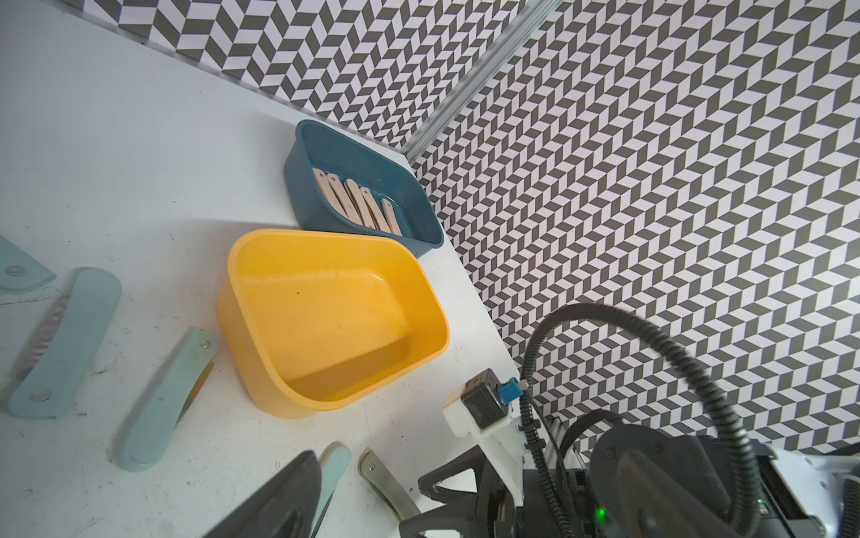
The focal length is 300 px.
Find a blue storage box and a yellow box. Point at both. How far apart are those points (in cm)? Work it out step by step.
Blue storage box: at (324, 150), depth ≈ 44.8 cm
Yellow box: at (333, 316), depth ≈ 36.4 cm
Difference in the image plane ≈ 23.1 cm
Depth difference = 44.8 − 36.4 = 8.4 cm
Total distance = √(difference in the image plane² + depth difference²) = √(23.1² + 8.4²) = 24.6 cm
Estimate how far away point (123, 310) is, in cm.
22.2
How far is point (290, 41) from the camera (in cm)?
44.6
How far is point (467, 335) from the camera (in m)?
0.589
